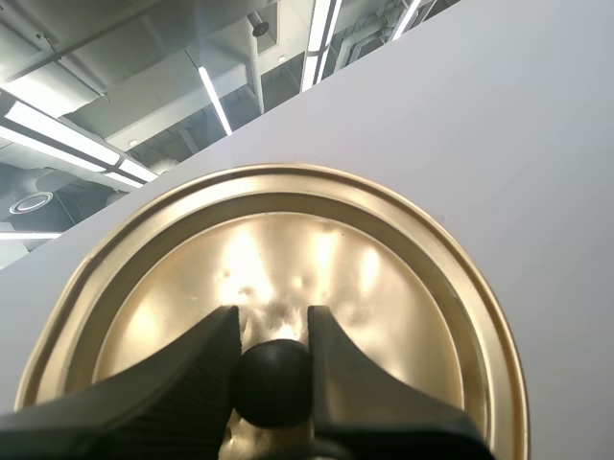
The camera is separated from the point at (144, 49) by 149.4 centimeters.
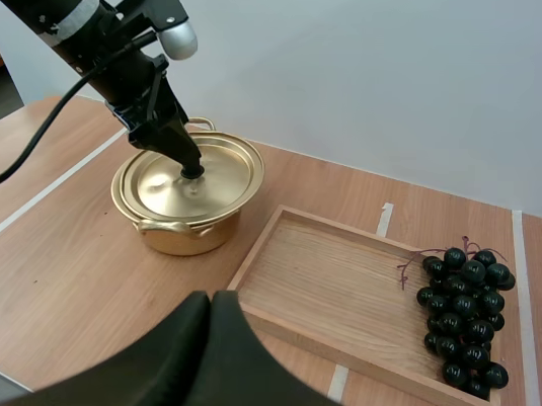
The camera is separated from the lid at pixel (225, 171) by 47.3 centimeters.
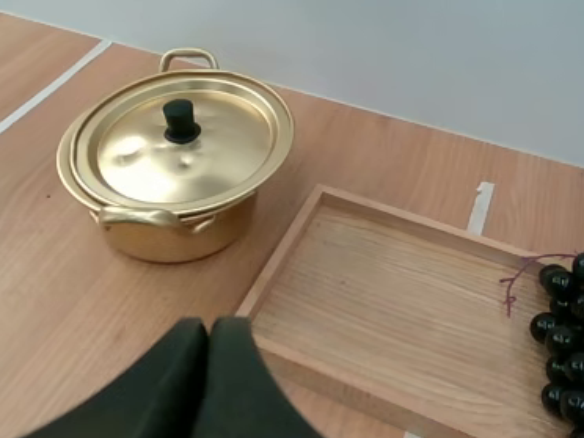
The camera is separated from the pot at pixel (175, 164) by 43.9 centimeters.
